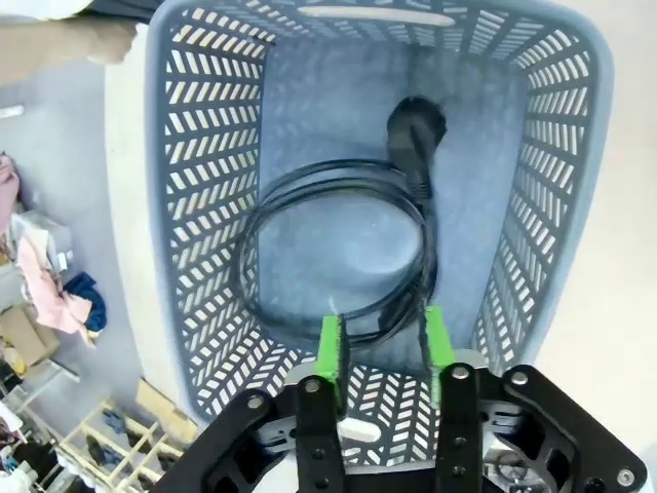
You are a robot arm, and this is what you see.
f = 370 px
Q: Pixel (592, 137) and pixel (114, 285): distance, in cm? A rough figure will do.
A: 217 centimeters
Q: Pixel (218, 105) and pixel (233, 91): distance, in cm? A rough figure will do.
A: 2 centimeters
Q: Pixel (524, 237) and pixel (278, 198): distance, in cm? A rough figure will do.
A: 19 centimeters
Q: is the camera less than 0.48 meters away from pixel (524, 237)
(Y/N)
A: Y
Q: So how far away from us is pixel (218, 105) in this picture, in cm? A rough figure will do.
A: 23 centimeters
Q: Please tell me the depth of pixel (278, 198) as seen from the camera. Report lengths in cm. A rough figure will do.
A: 31 centimeters
